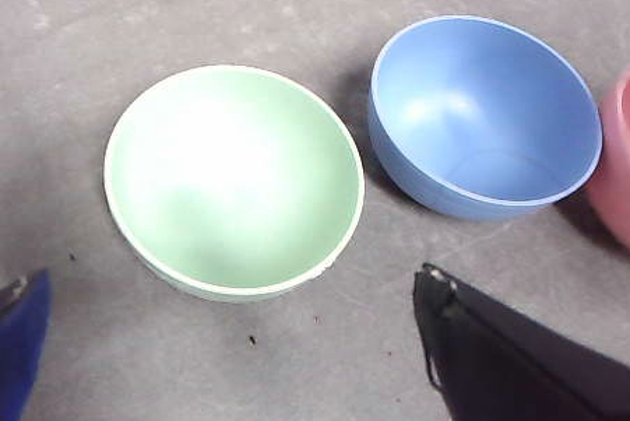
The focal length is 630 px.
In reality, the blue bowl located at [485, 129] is 144 millimeters wide.
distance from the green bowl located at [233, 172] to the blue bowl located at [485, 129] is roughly 191 millimeters
